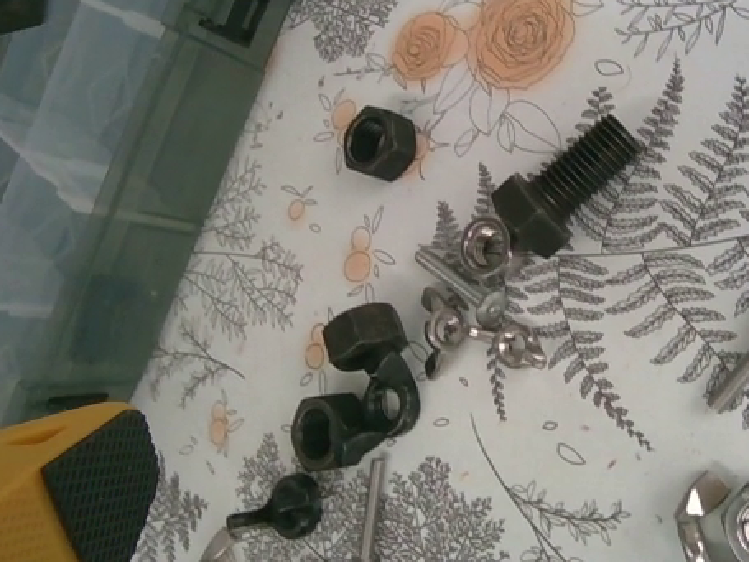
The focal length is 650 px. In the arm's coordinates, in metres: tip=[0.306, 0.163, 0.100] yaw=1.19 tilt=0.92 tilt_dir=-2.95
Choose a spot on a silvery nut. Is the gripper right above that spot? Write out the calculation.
Silvery nut: at (743, 541)
Where the gripper would land: (675, 410)
Error right in the picture ≈ 0.016 m
Error up in the picture ≈ -0.026 m
Picture right, in the arm's axes = (cos(yaw), sin(yaw)) = (cos(1.19), sin(1.19)) = (0.372, 0.928)
Picture up, in the arm's axes = (-sin(yaw), cos(yaw)) = (-0.928, 0.372)
Move = error right × picture right + error up × picture up = 0.016 × (0.372, 0.928) + (-0.026) × (-0.928, 0.372) = (0.030, 0.005) m
Target = tip + move = (0.306, 0.163) + (0.030, 0.005) = (0.336, 0.168) m
Distance to move = √(0.030² + 0.005²) = 0.030 m
Lined up (within 0.02 m)? 0.030 ≥ 0.02, so no
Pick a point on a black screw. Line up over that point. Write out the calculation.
Black screw: at (539, 206)
Where the gripper would land: (675, 410)
Error right in the picture ≈ -0.023 m
Error up in the picture ≈ 0.052 m
Picture right, in the arm's axes = (cos(yaw), sin(yaw)) = (cos(1.19), sin(1.19)) = (0.372, 0.928)
Picture up, in the arm's axes = (-sin(yaw), cos(yaw)) = (-0.928, 0.372)
Move = error right × picture right + error up × picture up = -0.023 × (0.372, 0.928) + 0.052 × (-0.928, 0.372) = (-0.057, -0.002) m
Target = tip + move = (0.306, 0.163) + (-0.057, -0.002) = (0.249, 0.161) m
Distance to move = √((-0.057)² + (-0.002)²) = 0.057 m
Lined up to begin with (within 0.02 m)? 0.057 ≥ 0.02, so no
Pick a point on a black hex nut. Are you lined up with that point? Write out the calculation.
Black hex nut: at (381, 137)
Where the gripper would land: (675, 410)
Error right in the picture ≈ -0.095 m
Error up in the picture ≈ 0.092 m
Picture right, in the arm's axes = (cos(yaw), sin(yaw)) = (cos(1.19), sin(1.19)) = (0.372, 0.928)
Picture up, in the arm's axes = (-sin(yaw), cos(yaw)) = (-0.928, 0.372)
Move = error right × picture right + error up × picture up = -0.095 × (0.372, 0.928) + 0.092 × (-0.928, 0.372) = (-0.121, -0.054) m
Target = tip + move = (0.306, 0.163) + (-0.121, -0.054) = (0.185, 0.109) m
Distance to move = √((-0.121)² + (-0.054)²) = 0.133 m
Lined up (within 0.02 m)? 0.133 ≥ 0.02, so no
